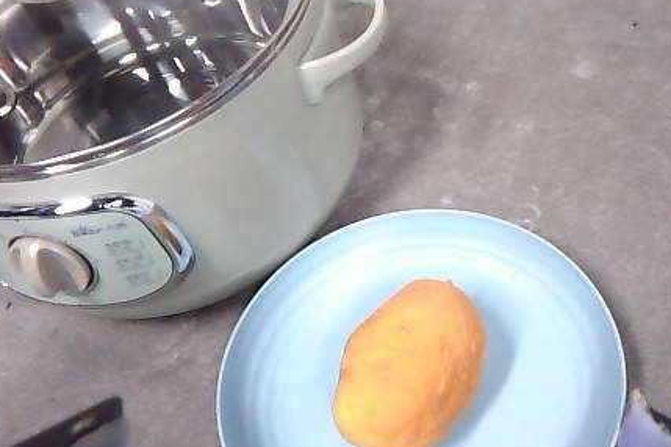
The lid near (77, 47) is positioned to the gripper's left.
Ignoring sideways offset, the lid near (77, 47) is ahead of the fingertips along the approach axis by thirty-eight centimetres.
With respect to the fingers, the potato near (412, 369) is located on the right.
In the end effector frame, the vertical misalignment between the approach axis and the lid near (77, 47) is five centimetres up.
For the fingertips to be even with the potato near (412, 369), the arm must advance sixteen centimetres.
